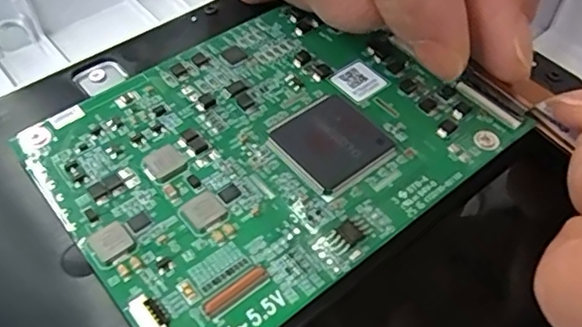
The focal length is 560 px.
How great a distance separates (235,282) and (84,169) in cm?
4.1

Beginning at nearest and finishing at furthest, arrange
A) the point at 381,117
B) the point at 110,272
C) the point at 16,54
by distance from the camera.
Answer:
1. the point at 110,272
2. the point at 381,117
3. the point at 16,54

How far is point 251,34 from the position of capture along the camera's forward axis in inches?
5.66

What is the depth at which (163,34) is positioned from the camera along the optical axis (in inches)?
6.00

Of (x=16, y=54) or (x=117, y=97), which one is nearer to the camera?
(x=117, y=97)

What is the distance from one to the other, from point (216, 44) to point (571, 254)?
9.3cm

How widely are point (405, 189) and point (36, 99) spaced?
91 millimetres

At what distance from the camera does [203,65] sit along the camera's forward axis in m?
0.136

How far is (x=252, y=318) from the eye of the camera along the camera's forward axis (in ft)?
0.321

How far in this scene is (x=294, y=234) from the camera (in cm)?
10.8

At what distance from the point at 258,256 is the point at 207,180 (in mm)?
21

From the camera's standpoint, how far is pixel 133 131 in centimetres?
12.3

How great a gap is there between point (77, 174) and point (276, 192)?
42 mm

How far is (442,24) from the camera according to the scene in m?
0.114

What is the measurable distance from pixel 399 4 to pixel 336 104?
2.6cm

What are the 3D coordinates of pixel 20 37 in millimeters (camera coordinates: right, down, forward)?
(-74, -34, 152)

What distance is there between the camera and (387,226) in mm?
110

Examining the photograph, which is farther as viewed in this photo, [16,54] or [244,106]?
[16,54]

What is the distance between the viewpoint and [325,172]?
0.382ft

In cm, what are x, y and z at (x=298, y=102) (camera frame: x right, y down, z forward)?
(0.2, -1.4, 13.0)

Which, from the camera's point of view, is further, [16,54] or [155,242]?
[16,54]

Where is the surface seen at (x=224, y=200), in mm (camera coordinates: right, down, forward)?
(-13, 7, 113)

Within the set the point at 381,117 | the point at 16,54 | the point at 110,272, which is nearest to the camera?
the point at 110,272
